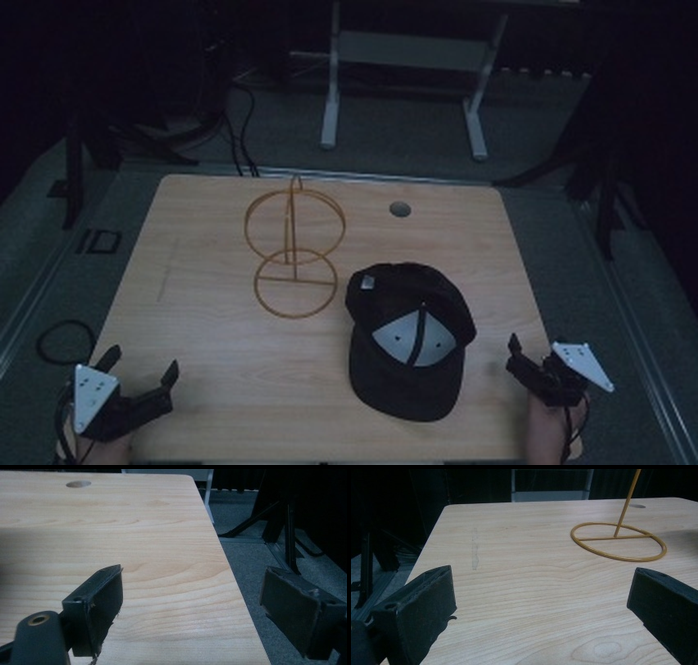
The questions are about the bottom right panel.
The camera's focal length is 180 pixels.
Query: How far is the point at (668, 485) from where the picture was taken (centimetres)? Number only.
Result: 123.2
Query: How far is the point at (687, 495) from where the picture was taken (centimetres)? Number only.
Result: 114.4
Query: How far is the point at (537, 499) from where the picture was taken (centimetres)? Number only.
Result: 177.8
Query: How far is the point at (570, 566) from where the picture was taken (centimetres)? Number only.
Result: 24.8
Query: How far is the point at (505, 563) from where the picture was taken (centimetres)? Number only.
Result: 25.2
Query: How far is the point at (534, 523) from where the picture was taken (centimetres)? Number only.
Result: 39.0
